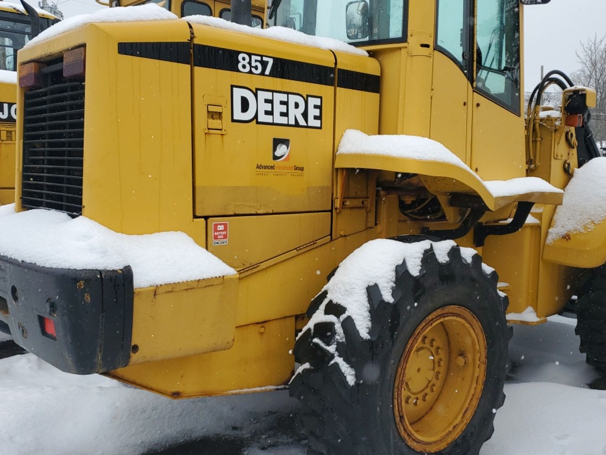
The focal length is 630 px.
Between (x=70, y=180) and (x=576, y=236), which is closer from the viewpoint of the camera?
(x=70, y=180)

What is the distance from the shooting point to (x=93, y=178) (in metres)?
2.74

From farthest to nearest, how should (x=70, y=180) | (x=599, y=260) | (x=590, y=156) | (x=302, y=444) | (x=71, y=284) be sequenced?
1. (x=590, y=156)
2. (x=599, y=260)
3. (x=302, y=444)
4. (x=70, y=180)
5. (x=71, y=284)

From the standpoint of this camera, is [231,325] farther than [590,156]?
No

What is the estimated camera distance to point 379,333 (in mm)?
2943

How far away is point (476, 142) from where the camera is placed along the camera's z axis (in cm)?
403

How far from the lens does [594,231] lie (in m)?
4.58

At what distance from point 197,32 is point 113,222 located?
0.95 metres

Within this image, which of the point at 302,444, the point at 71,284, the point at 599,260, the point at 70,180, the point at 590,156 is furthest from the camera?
the point at 590,156

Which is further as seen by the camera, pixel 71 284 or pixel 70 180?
pixel 70 180

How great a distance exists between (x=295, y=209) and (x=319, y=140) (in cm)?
40

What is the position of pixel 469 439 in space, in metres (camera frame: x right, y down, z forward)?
(0.92, 1.18, 3.45)

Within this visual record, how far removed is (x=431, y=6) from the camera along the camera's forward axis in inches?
138

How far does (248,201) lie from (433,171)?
3.14 ft

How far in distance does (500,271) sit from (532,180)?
769mm

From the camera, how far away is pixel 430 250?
322 cm

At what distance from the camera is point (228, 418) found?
4196 mm

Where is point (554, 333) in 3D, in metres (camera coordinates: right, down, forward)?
(2.52, 1.05, 6.18)

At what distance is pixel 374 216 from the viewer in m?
3.79

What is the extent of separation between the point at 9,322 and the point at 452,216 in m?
2.46

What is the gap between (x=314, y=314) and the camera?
308 cm

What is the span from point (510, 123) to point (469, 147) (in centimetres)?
63

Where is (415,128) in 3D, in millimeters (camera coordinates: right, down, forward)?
(635, -558, 3539)
